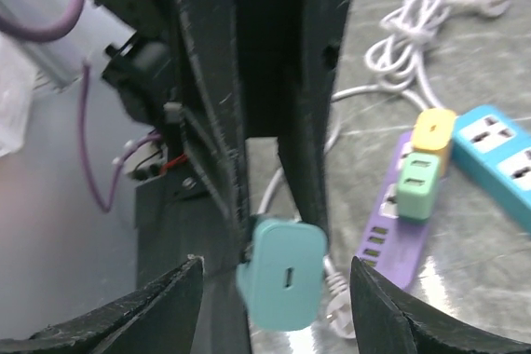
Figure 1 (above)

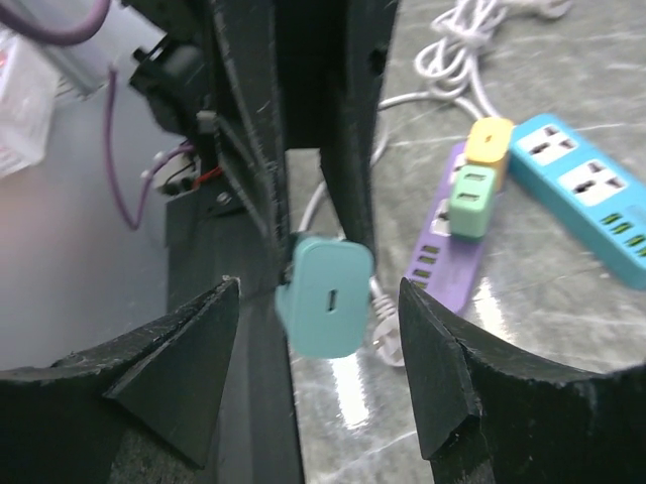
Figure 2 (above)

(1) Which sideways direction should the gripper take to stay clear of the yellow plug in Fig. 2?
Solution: left
